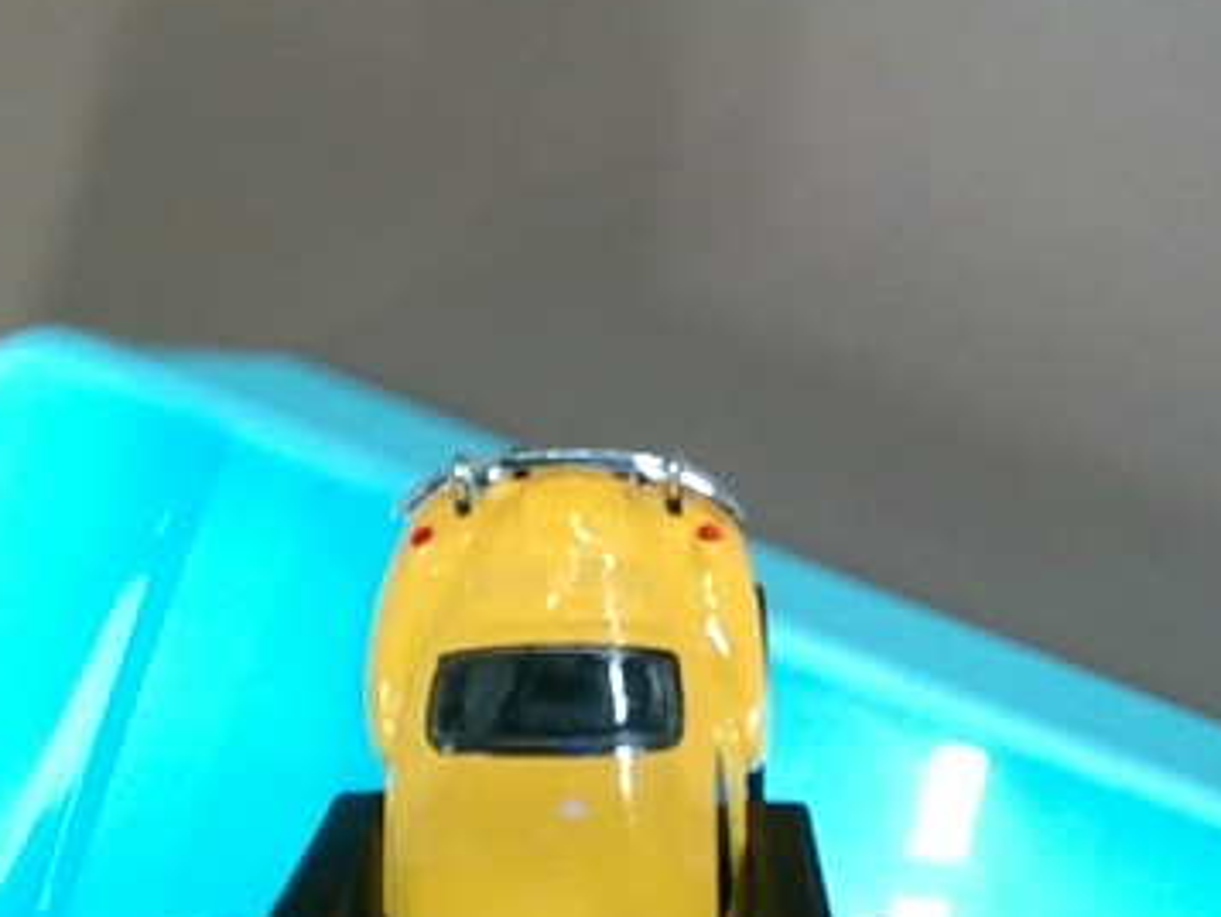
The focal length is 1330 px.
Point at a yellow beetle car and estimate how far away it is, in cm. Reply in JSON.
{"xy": [569, 672], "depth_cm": 13.4}
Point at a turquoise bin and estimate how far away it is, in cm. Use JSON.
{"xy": [114, 730], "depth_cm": 31.8}
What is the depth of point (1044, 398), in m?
0.301
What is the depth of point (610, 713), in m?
0.133
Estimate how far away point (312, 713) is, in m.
0.319
